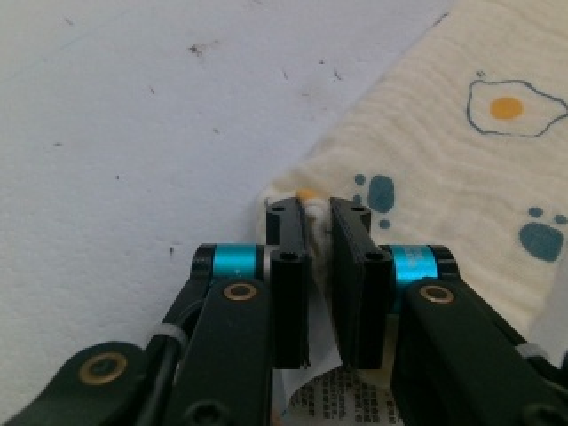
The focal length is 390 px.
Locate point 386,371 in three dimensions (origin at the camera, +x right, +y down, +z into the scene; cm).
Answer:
(2.1, 3.4, 8.1)

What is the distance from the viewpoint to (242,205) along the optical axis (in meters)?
0.126

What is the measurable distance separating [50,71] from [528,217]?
0.183 meters

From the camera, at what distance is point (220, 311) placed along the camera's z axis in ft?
0.213

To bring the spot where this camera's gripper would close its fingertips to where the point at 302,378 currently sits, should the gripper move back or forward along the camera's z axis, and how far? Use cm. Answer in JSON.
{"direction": "back", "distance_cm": 2.9}

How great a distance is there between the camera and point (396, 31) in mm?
170

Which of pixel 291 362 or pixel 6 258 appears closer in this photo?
pixel 291 362

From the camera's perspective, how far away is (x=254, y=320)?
63 millimetres

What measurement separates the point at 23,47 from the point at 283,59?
0.106m

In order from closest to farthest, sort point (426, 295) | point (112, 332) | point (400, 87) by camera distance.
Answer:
point (426, 295) → point (112, 332) → point (400, 87)

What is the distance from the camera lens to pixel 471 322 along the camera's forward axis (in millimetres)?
64

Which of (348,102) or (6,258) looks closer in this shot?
(6,258)

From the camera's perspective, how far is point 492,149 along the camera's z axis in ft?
0.466

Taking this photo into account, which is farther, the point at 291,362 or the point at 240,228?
the point at 240,228

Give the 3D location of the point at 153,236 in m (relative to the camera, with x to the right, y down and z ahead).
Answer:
(-0.040, 0.007, 0.118)

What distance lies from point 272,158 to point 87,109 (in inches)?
2.81

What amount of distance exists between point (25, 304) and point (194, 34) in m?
0.121

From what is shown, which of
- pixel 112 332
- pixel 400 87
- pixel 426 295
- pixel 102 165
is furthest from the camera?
pixel 400 87

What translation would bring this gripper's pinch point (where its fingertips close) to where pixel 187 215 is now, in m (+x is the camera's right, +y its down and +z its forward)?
(-0.038, -0.007, 0.009)

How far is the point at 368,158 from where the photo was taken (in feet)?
0.399

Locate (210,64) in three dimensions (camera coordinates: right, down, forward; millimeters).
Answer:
(-30, -60, 154)

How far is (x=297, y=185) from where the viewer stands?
0.369 feet

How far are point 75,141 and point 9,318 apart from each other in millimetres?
62

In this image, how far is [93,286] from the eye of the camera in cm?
11.0

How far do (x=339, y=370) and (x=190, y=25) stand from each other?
149mm

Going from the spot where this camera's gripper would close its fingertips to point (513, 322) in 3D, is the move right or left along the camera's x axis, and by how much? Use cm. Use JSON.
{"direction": "right", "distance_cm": 5.8}

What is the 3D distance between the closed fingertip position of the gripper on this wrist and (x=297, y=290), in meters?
0.038
